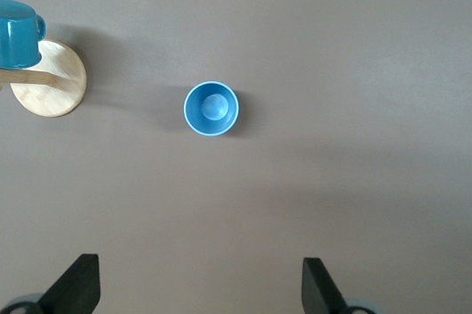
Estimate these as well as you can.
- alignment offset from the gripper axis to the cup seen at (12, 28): 25.8cm to the left, 18.8cm up
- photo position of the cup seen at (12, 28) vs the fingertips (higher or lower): higher
